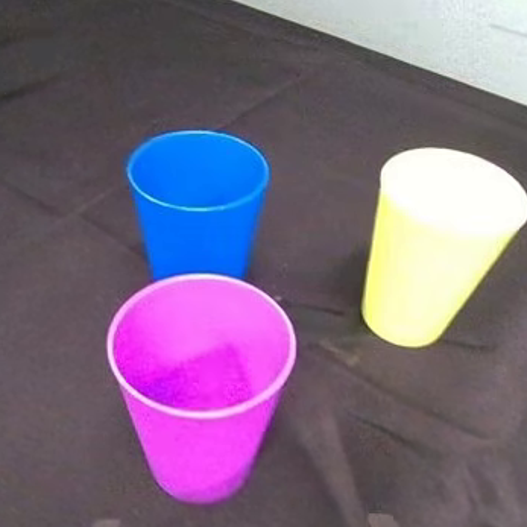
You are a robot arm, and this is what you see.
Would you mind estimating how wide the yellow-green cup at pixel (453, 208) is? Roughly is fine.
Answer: 5 centimeters
